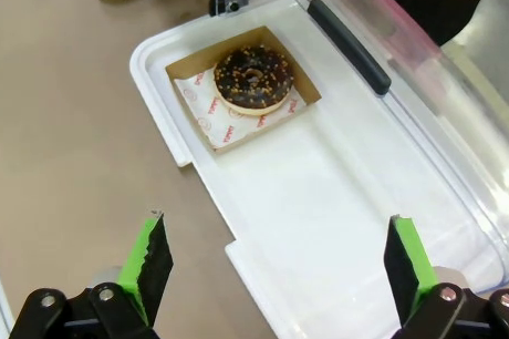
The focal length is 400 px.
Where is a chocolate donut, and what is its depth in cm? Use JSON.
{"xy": [255, 74], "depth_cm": 47.7}
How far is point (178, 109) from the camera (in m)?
0.46
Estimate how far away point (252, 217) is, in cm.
41.5
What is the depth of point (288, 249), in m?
0.40
